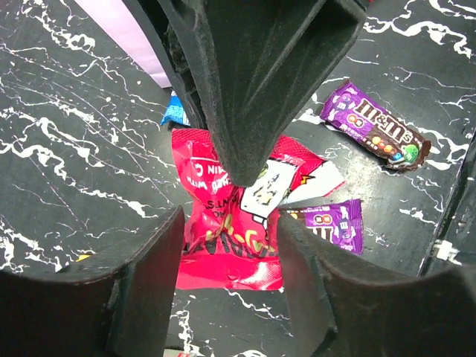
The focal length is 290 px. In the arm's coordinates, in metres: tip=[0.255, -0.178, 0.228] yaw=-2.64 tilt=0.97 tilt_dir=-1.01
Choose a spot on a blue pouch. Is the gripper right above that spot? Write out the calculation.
Blue pouch: at (174, 114)
Where the gripper would land: (228, 217)
Gap right in the picture ≈ -0.087 m
Gap up in the picture ≈ 0.117 m
Picture right, in the arm's axes = (cos(yaw), sin(yaw)) = (cos(-2.64), sin(-2.64)) = (-0.877, -0.481)
Picture up, in the arm's axes = (-sin(yaw), cos(yaw)) = (0.481, -0.877)
Move = gap right × picture right + gap up × picture up = -0.087 × (-0.877, -0.481) + 0.117 × (0.481, -0.877) = (0.133, -0.061) m
Goal = tip + move = (0.255, -0.178) + (0.133, -0.061) = (0.388, -0.239) m
Distance to move = √(0.133² + (-0.061)²) = 0.146 m
Lined up (within 0.02 m)? 0.146 ≥ 0.02, so no
